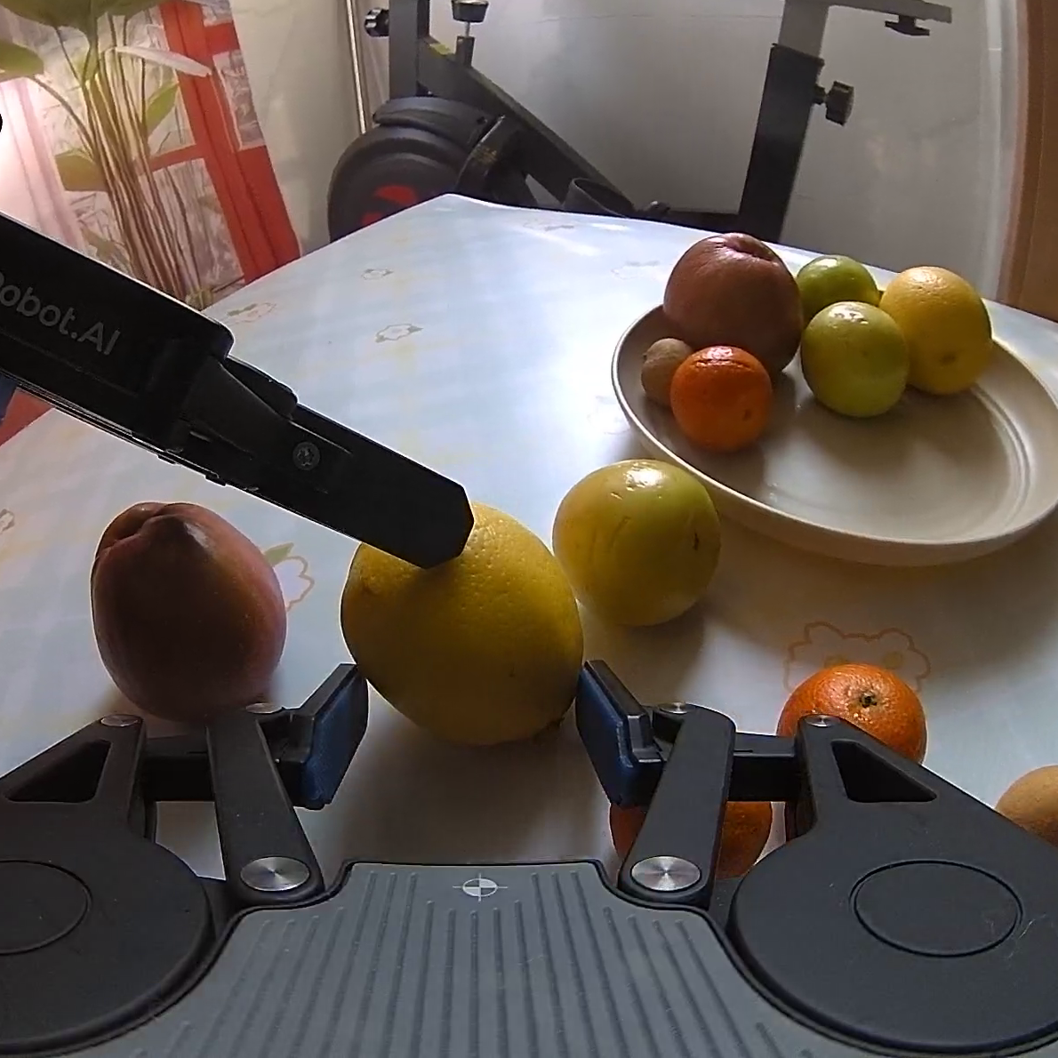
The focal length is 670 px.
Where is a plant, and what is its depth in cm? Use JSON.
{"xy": [114, 121], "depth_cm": 58.8}
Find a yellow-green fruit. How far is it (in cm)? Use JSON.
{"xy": [469, 646], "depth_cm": 12.6}
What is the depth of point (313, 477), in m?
0.112
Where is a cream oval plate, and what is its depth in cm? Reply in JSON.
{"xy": [944, 477], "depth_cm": 20.4}
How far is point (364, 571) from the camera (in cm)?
13.6
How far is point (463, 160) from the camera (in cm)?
89.1
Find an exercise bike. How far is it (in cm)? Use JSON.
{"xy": [445, 132], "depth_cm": 87.9}
